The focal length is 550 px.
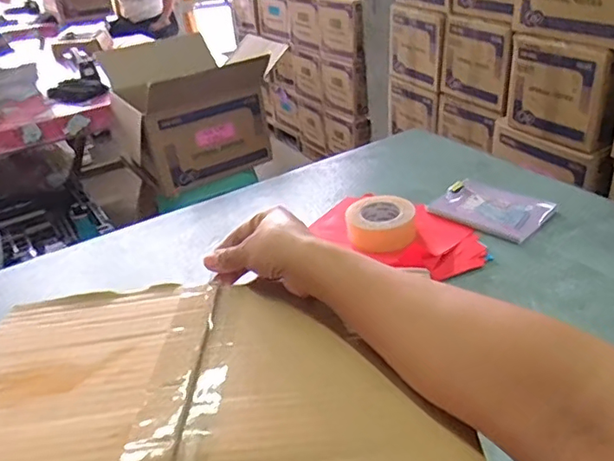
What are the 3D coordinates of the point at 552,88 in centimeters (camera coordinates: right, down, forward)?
(78.7, -45.3, 165.0)

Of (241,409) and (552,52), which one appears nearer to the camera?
(241,409)

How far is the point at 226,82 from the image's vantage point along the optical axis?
1.997 m

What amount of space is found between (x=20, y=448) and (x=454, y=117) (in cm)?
219.2

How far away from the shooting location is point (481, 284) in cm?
91.0

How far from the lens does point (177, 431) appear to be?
0.330 metres

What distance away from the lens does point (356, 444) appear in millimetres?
309

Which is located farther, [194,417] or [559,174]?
[559,174]

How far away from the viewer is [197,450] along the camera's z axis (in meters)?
0.319

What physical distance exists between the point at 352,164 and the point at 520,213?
1.551ft

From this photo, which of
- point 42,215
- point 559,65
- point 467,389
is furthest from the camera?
point 42,215

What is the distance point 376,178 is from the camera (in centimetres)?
134.2

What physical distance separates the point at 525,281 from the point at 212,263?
1.999 feet

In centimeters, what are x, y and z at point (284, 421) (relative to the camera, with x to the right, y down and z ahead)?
(-1.2, 11.3, 33.0)

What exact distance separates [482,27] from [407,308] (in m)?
1.939

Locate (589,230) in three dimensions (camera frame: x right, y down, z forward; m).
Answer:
(0.550, -0.001, 0.999)

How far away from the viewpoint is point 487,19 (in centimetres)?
193.7

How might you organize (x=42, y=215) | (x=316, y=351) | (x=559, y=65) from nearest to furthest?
(x=316, y=351) → (x=559, y=65) → (x=42, y=215)

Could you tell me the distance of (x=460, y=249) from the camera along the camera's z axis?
0.972m

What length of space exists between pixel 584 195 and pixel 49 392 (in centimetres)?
107.4

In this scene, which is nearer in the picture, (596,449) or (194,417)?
(596,449)

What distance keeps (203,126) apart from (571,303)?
4.920 feet

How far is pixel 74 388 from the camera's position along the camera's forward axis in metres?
0.382
